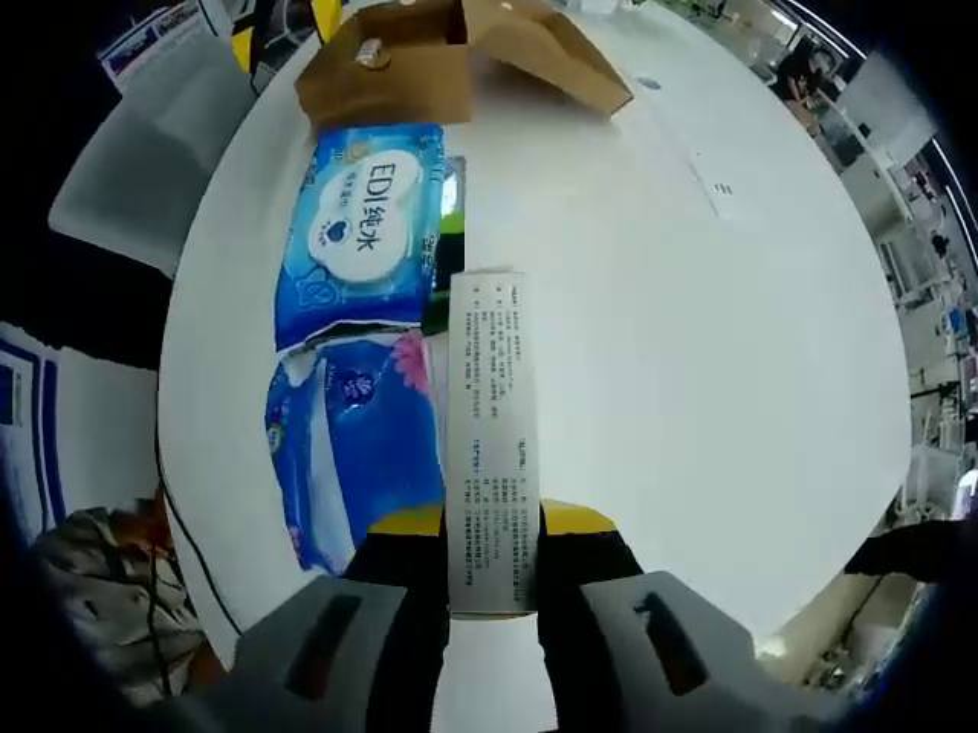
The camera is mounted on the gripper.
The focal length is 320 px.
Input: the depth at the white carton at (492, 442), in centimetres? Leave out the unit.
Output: 9
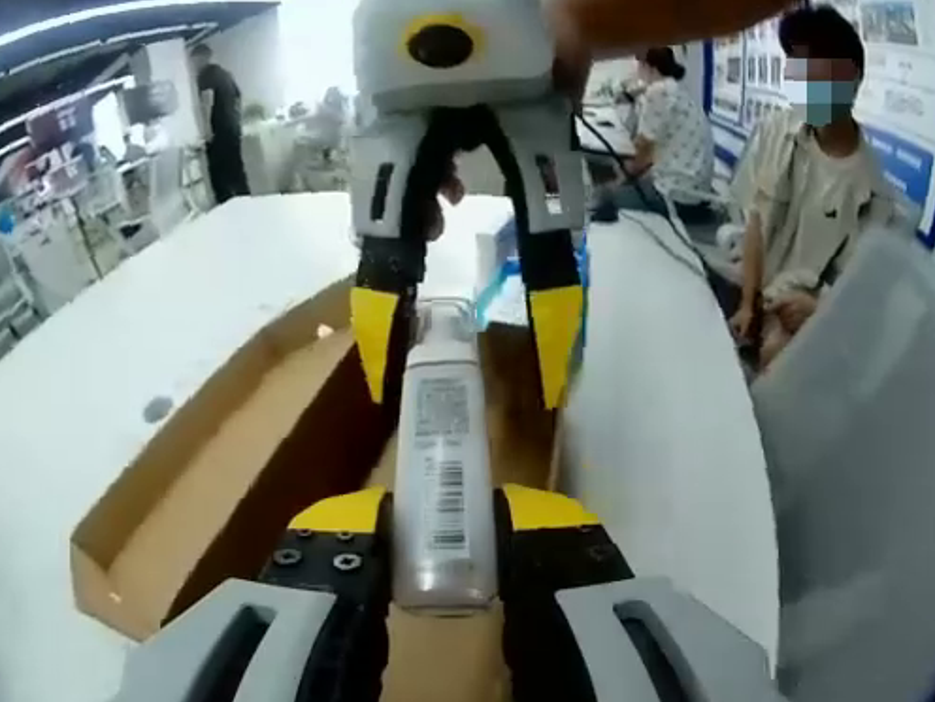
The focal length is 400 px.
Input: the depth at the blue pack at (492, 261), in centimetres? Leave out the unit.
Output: 51
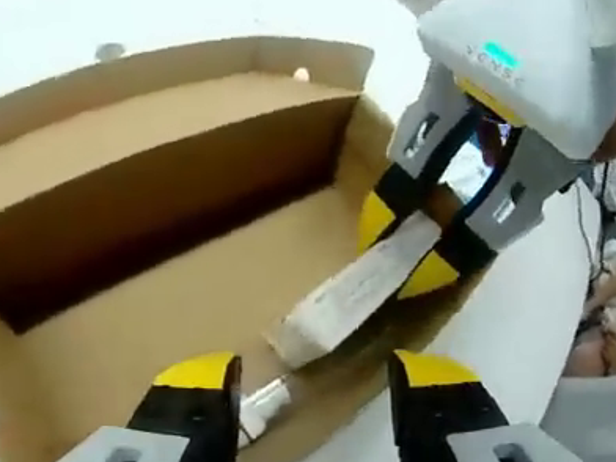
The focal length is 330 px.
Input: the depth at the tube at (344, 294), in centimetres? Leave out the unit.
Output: 16
